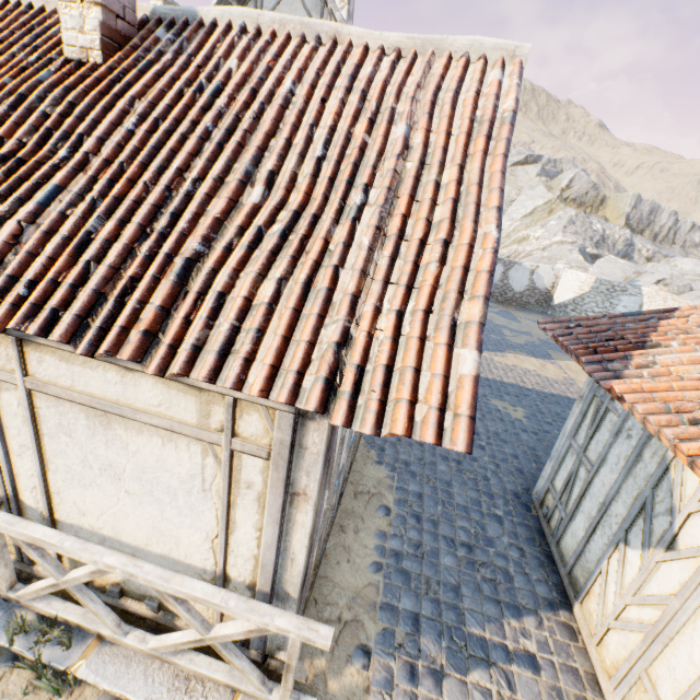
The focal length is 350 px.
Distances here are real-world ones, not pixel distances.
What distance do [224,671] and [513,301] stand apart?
84.4 ft

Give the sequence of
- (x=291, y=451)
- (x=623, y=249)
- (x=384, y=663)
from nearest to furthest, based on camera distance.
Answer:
(x=291, y=451), (x=384, y=663), (x=623, y=249)

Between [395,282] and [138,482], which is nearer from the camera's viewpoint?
[395,282]

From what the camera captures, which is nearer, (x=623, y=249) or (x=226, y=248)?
(x=226, y=248)

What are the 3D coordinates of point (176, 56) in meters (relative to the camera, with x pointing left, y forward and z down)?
(1.95, 3.94, -3.30)

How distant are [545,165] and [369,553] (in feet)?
207

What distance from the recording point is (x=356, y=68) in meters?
3.72

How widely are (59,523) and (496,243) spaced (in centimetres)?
473

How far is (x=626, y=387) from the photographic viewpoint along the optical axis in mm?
3168

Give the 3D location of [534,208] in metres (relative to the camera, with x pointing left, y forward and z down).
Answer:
(-21.24, 40.34, -16.33)

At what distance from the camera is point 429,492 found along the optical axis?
5.95m

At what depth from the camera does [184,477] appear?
9.30ft

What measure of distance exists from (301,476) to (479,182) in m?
2.80

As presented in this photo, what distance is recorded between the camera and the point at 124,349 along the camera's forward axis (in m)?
2.43

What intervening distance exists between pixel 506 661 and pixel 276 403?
13.1ft

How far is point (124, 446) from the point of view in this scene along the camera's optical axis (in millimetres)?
2865

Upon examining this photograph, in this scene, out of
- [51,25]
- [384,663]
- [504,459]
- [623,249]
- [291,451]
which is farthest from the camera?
[623,249]

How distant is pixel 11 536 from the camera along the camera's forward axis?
3062 mm

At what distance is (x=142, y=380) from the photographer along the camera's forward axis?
2590 millimetres

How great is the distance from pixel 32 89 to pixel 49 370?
328 centimetres

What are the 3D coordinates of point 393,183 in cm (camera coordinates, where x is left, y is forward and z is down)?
(-37, 300, -143)

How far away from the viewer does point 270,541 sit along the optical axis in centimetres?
282

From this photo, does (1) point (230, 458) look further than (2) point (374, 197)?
No
